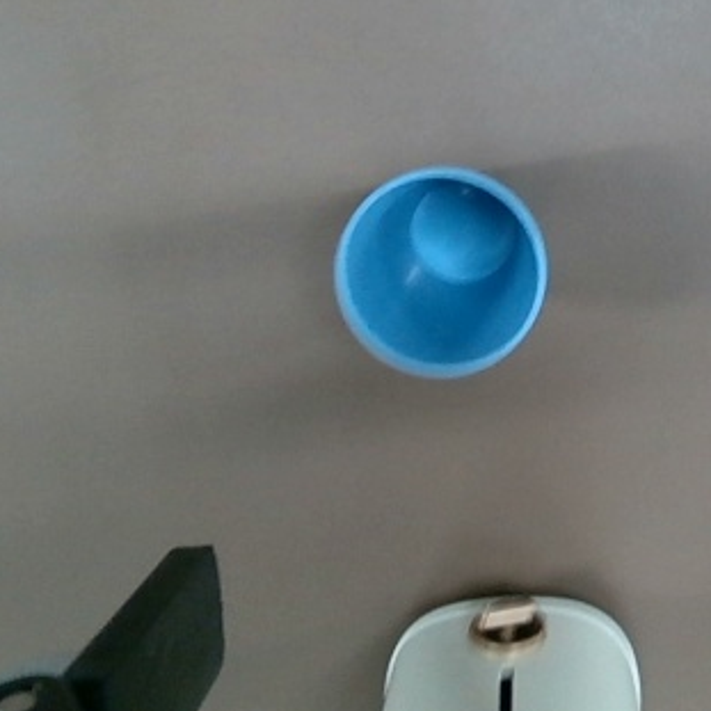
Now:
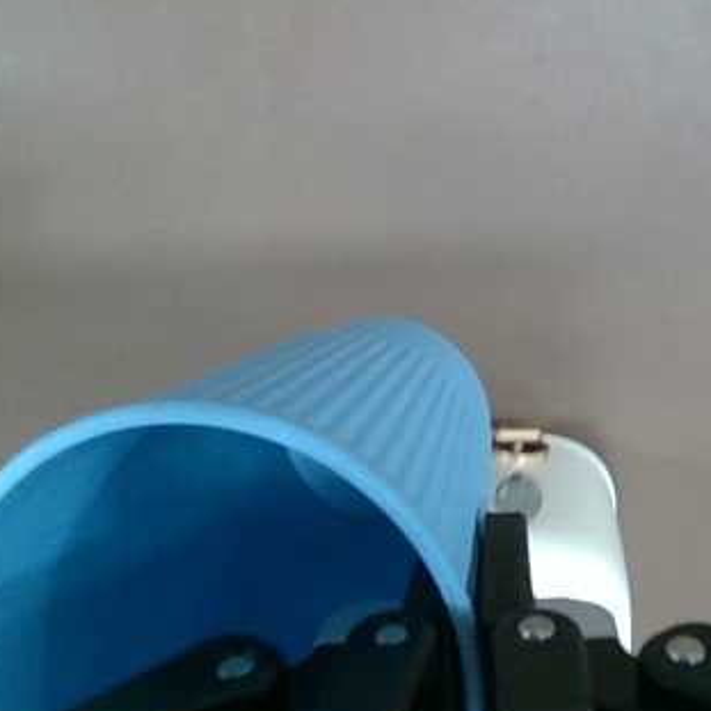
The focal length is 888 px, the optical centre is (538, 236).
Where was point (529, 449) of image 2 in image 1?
[521, 635]
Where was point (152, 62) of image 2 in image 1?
[6, 214]
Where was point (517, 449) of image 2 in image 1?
[507, 637]
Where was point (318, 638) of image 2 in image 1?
moved
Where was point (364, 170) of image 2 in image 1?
[282, 312]
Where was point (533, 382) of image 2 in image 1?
[522, 535]
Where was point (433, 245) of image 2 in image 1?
[378, 391]
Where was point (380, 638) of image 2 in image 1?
on the gripper
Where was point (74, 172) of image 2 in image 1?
out of view
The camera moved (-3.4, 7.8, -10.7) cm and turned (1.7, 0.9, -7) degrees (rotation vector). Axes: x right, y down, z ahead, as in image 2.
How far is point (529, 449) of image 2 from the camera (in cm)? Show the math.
Same point in image 1: (521, 635)
Lens distortion: small
With the camera's turn undone = (521, 635) rotated by (-1.7, -0.9, 7) degrees = (456, 661)
Parallax in y = 661 − 449 = 212 px
Pixels from centre = 661 − 236 = 425 px
Depth = (focal length × move down − pixels from centre × move ahead) ÷ parallax = (888 × 7.8 − 425 × (-10.7)) ÷ 212 = (6926.4 − (-4547.5)) ÷ 212 = 11473.9 ÷ 212 = 54.1 cm
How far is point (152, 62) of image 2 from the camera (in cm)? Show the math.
Same point in image 1: (6, 214)
Lens distortion: small
With the camera's turn undone = (6, 214) rotated by (-1.7, -0.9, 7) degrees = (-7, 174)
Parallax in x = -7 − 152 = -159 px
Pixels from centre = -7 − 538 = -545 px
Depth = (focal length × move right − pixels from centre × move ahead) ÷ parallax = (888 × (-3.4) − (-545) × (-10.7)) ÷ (-159) = (-3019.2 − 5831.5) ÷ (-159) = -8850.7 ÷ (-159) = 55.7 cm
